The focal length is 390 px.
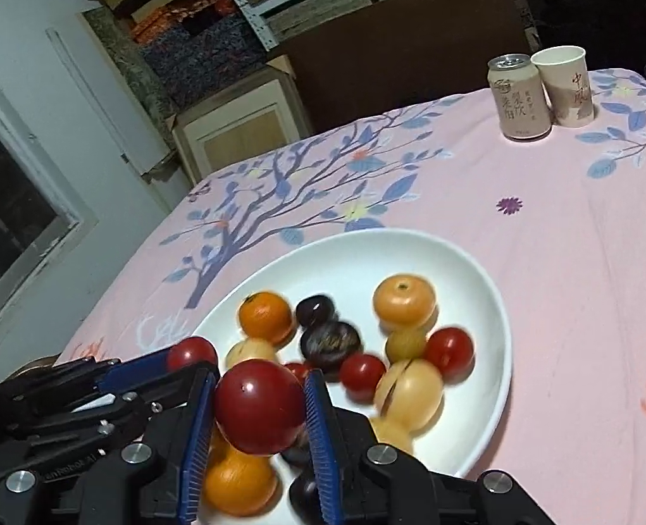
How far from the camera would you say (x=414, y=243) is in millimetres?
303

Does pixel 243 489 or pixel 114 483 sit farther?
pixel 243 489

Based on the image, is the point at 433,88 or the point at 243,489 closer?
the point at 243,489

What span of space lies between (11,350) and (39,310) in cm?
18.9

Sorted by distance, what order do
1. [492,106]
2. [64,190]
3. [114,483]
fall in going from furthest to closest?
[64,190]
[492,106]
[114,483]

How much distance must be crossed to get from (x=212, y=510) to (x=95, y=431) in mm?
108

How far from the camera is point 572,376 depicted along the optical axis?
0.637 ft

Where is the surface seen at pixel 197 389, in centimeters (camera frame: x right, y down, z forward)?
(-3.5, 3.6, 10.3)

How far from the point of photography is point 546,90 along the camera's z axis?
372mm

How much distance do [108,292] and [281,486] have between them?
1.575ft

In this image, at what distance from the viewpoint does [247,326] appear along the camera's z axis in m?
0.303

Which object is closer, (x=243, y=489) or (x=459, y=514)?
(x=459, y=514)

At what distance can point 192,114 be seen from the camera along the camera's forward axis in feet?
5.014

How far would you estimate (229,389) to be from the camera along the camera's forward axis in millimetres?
108

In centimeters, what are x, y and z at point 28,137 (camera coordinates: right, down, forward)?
(-109.5, -50.5, 111.9)

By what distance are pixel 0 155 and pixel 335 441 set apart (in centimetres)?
165.7

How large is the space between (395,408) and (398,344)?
47 mm

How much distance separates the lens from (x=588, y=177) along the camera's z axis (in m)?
0.308

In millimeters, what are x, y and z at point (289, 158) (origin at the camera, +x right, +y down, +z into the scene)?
(-54, -178, 650)

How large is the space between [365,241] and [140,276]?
390 millimetres

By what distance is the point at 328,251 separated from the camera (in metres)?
0.347

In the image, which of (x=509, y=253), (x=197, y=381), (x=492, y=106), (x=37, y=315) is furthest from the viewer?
(x=37, y=315)

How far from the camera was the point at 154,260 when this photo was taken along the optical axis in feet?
1.882
